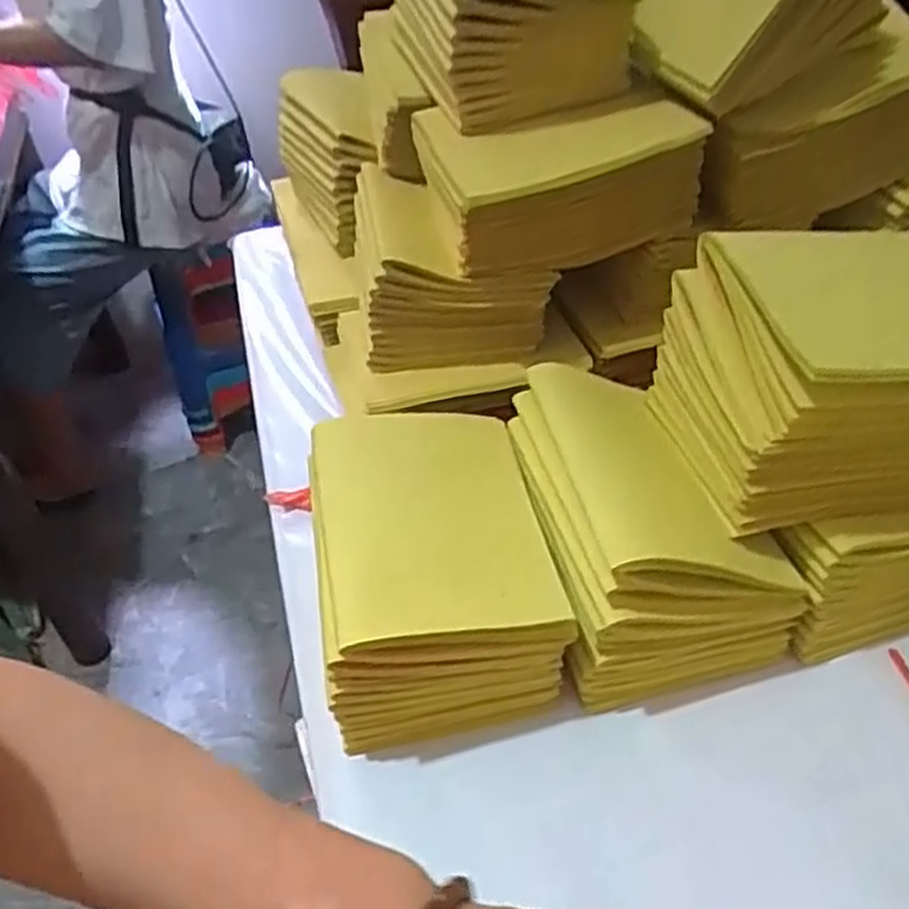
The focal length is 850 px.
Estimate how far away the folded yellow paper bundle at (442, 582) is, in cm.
47.8
